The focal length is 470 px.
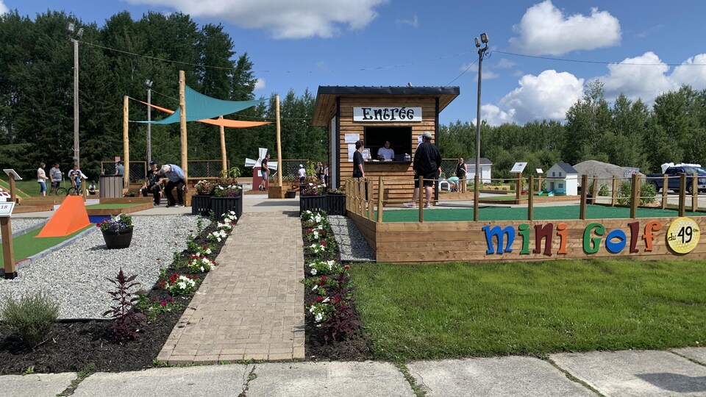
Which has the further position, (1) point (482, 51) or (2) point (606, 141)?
(2) point (606, 141)

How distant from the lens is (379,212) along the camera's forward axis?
7.52 m

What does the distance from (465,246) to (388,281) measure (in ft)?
5.41

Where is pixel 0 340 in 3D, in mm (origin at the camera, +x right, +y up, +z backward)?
(-3520, -1420, -4738)

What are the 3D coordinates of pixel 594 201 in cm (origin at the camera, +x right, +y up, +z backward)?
(663, -7, -1303)

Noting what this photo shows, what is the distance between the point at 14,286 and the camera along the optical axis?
20.9 feet

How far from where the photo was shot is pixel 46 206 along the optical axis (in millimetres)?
14688

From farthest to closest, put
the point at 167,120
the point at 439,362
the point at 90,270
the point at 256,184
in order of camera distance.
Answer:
the point at 256,184
the point at 167,120
the point at 90,270
the point at 439,362

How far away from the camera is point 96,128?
146ft

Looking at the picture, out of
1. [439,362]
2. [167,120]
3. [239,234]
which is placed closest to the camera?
[439,362]

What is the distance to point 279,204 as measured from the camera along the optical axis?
14.0 m

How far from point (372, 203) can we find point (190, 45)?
60.0m

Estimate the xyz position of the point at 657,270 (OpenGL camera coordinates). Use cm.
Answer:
(475, -113, -741)

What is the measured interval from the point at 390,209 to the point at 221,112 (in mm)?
8814

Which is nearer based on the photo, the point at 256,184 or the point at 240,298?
the point at 240,298

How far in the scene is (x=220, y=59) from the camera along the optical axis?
61.0m

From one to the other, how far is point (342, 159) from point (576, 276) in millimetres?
7389

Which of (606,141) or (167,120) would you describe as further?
(606,141)

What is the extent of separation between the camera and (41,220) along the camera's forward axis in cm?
1125

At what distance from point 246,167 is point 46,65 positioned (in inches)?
965

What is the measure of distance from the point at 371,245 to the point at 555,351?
12.6 ft

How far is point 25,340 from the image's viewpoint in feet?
15.0

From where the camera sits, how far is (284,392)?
12.2 feet
